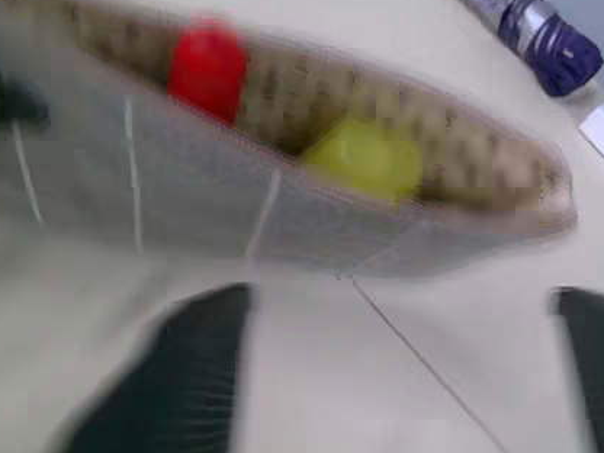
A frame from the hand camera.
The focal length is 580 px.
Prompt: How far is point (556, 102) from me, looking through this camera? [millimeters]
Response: It's about 505 millimeters away.

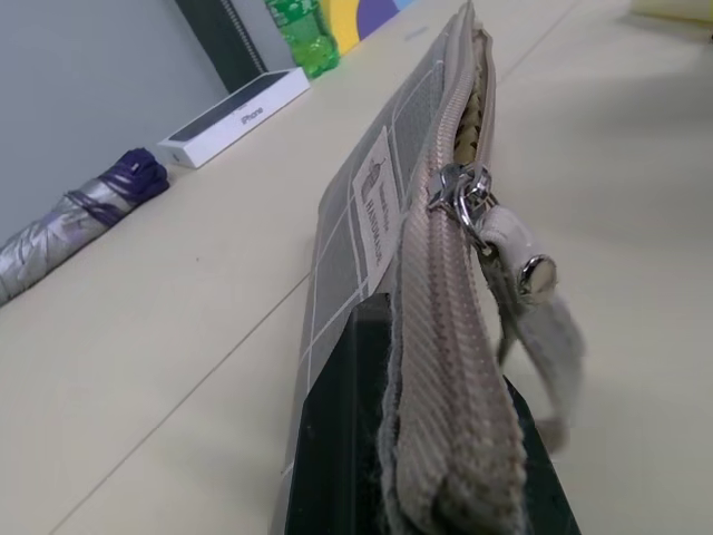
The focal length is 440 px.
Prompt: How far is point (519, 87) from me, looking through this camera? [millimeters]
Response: It's about 308 millimeters away.

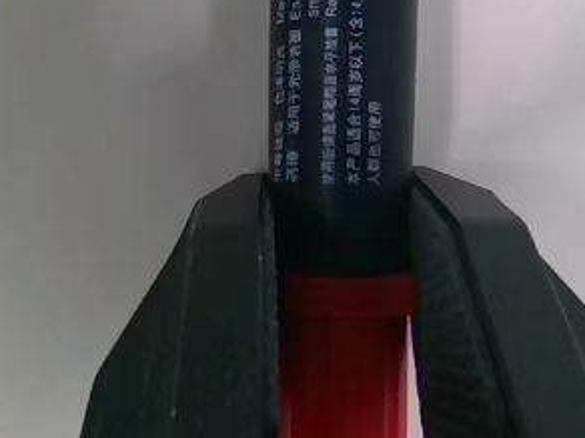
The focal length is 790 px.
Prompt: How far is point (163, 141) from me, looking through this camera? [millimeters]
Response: It's about 101 millimeters away.

